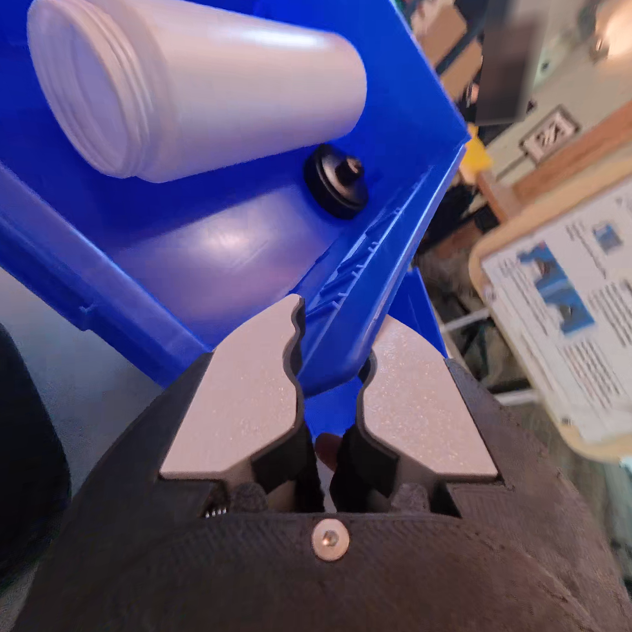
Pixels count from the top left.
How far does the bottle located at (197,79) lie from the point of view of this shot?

143 mm

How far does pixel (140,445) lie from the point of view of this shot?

69 mm

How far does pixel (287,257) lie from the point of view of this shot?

236 mm

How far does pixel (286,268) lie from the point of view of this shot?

231 mm

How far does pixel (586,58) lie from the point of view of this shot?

4512 mm

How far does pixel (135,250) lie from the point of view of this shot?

174 mm

